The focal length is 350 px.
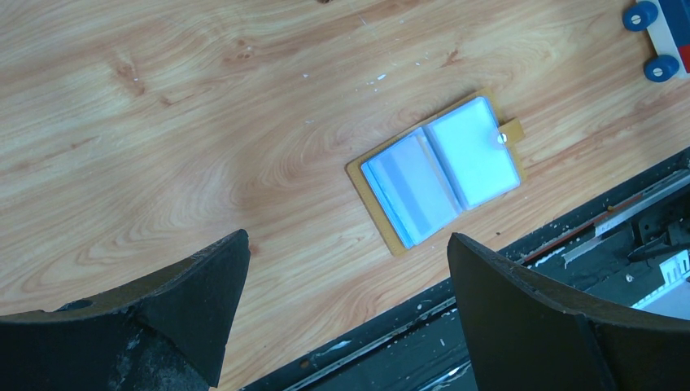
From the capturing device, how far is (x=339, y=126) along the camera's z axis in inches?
12.57

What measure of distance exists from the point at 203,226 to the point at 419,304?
230mm

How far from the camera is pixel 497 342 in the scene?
101 mm

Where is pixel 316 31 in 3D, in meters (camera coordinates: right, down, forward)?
(-0.031, -0.146, 0.305)

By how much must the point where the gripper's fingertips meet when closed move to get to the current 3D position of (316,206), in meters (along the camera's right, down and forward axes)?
(-0.030, -0.011, 0.173)

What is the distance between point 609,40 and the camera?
380 mm

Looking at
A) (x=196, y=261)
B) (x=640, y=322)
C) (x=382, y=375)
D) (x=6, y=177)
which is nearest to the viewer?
(x=640, y=322)

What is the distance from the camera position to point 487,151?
12.95 inches

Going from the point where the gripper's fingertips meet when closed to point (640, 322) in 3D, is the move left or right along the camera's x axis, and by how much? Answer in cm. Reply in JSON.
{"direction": "right", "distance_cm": 5.3}

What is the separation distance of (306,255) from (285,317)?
2.41 inches

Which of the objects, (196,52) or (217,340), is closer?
(217,340)

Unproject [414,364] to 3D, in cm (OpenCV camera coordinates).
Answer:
(6.6, 17.2, 36.5)

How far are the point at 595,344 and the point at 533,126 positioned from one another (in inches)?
14.03

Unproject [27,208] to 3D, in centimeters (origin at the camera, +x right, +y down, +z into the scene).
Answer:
(-25.0, 0.8, 26.8)

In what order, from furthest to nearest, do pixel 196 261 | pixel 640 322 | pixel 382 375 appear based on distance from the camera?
pixel 382 375
pixel 196 261
pixel 640 322

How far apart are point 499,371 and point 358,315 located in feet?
0.839

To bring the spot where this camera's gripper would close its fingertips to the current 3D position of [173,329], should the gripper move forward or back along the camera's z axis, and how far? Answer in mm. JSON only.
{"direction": "back", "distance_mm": 64}

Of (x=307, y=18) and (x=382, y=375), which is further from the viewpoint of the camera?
(x=382, y=375)

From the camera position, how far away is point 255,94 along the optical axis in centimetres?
29.9

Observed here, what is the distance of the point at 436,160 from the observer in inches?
13.23

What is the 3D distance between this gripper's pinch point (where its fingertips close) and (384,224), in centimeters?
18.9

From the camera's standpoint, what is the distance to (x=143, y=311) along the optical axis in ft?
0.239

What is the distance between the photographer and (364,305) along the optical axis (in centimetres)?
34.5

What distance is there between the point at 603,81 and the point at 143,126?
0.462 meters

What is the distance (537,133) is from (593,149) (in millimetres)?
78

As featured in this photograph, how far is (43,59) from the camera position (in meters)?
0.260

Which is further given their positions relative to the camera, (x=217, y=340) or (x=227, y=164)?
(x=227, y=164)
